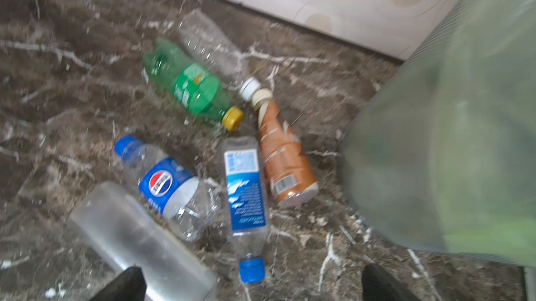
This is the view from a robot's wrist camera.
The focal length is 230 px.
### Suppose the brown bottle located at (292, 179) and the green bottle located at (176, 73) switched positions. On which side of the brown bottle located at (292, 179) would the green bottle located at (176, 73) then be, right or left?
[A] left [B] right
B

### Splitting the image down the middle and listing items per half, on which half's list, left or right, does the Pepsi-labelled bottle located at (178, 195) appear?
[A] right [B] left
B

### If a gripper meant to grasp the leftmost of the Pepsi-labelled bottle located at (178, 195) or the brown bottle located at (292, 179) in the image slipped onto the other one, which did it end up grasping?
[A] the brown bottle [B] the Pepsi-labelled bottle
A

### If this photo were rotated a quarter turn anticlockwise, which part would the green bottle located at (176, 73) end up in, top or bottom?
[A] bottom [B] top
A

